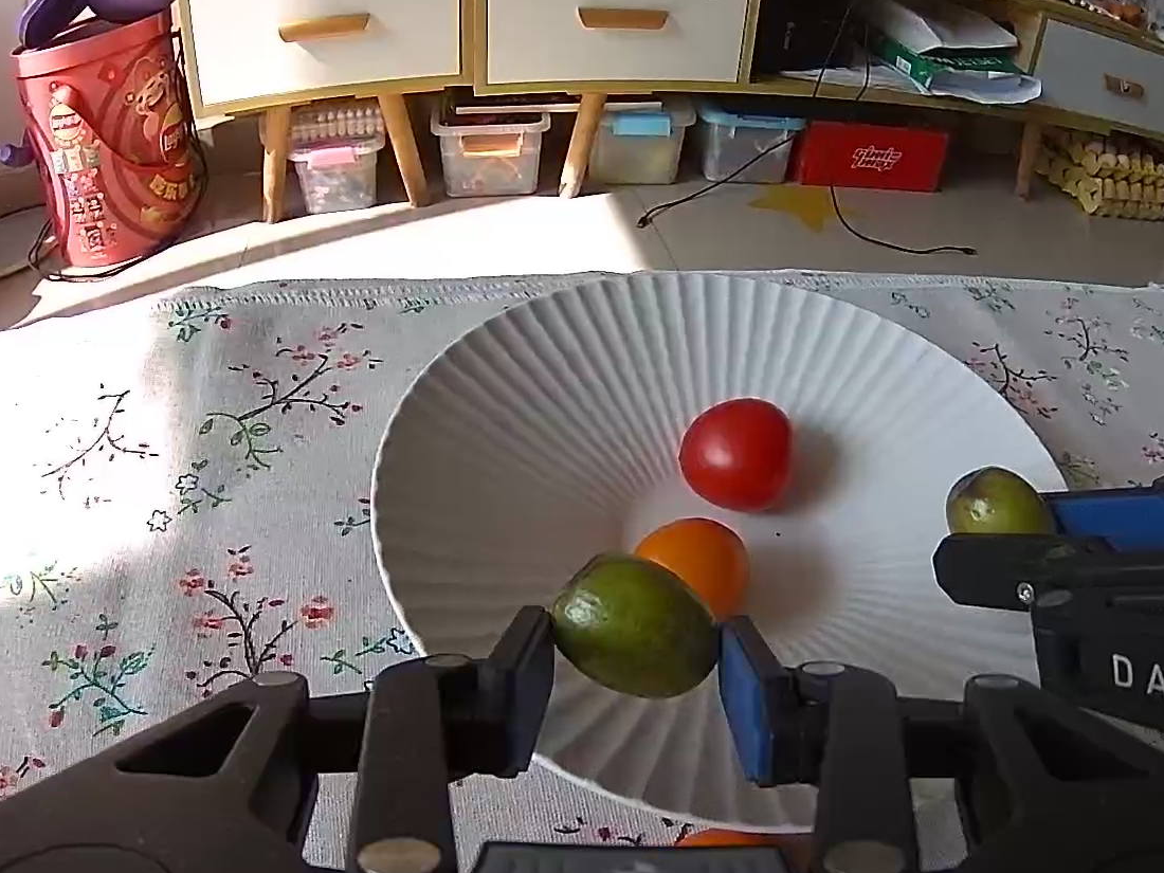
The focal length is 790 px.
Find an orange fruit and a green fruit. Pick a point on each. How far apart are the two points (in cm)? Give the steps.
Orange fruit: pixel (696, 548), depth ≈ 21.1 cm
Green fruit: pixel (625, 620), depth ≈ 14.3 cm
Gap in the image plane ≈ 1.9 cm
Depth gap = 21.1 - 14.3 = 6.8 cm
Total distance = √(gap in the image plane² + depth gap²) = √(1.9² + 6.8²) = 7.1 cm
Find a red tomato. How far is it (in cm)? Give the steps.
Pixel: (738, 448)
Opposite edges: (679, 455), (792, 455)
Apparent size = 792 - 679 = 113 px
Physical size ≈ 3.6 cm
Depth = focal length × physical size / apparent size = 790 × 3.6 / 113 = 25.2 cm
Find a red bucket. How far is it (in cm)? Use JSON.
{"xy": [103, 99], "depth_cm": 81.5}
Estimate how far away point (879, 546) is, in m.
0.247
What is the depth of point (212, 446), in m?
0.263
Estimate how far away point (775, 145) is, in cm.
120.3
